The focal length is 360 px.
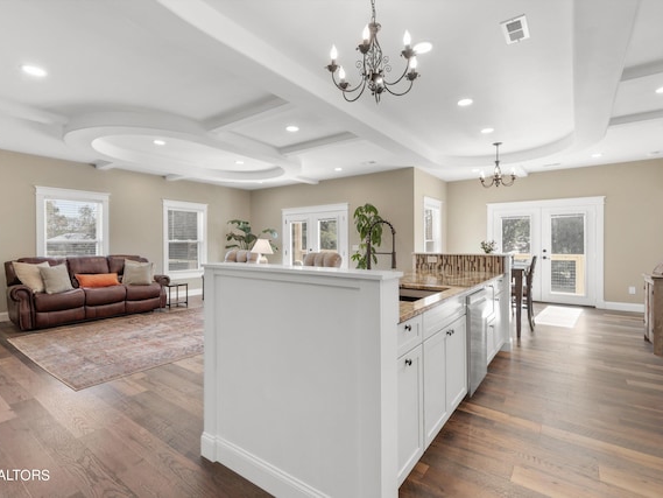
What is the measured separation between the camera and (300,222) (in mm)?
8430

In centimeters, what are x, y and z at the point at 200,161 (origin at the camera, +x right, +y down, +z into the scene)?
(-242, -162, 648)

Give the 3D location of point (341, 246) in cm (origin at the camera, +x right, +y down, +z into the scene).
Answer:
(21, -5, 768)

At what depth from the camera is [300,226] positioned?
846 cm

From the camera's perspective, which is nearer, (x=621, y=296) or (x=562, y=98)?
(x=562, y=98)

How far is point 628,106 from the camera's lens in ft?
12.5

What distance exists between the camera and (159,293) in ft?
19.7

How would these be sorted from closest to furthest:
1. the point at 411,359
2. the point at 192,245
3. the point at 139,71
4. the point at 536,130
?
the point at 411,359
the point at 139,71
the point at 536,130
the point at 192,245

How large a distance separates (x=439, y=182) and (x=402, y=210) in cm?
166

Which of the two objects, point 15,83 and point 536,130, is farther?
point 536,130

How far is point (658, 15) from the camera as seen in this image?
2.34 m

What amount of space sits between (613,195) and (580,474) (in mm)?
6342

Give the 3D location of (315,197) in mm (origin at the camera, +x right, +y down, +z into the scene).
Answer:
(-385, -1171, 8100)

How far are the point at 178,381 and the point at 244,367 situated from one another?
1.55 metres

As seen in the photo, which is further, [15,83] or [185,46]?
[15,83]

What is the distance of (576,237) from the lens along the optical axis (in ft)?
22.9

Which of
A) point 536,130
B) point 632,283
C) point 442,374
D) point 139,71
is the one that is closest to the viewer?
point 442,374

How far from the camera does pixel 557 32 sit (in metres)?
2.50

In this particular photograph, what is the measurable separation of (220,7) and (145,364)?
3.11 metres

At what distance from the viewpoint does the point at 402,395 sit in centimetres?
170

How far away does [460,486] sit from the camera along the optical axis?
1790 mm

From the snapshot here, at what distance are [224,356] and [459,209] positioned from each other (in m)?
7.23

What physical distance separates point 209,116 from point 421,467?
396cm
